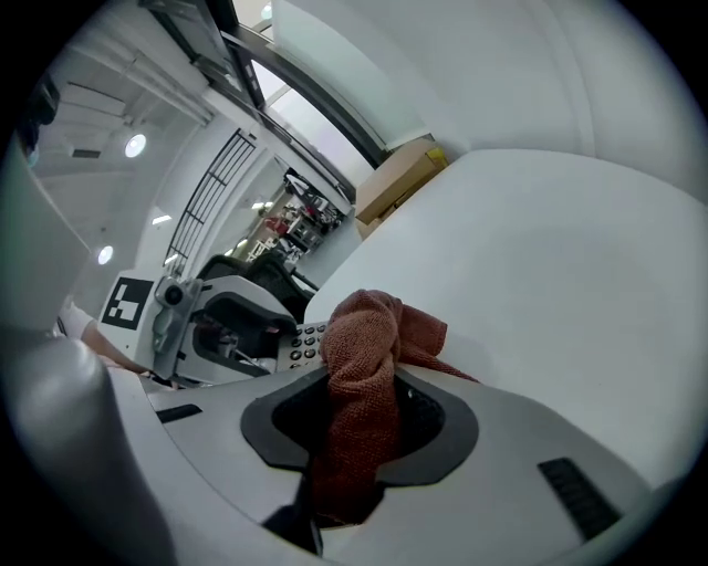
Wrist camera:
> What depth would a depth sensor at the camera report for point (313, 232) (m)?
About 3.573 m.
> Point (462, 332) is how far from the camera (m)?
About 0.149 m.
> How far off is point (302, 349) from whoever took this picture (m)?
About 0.129 m.
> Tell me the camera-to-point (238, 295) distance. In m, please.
About 0.138 m.
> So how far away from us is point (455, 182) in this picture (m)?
About 0.288 m.
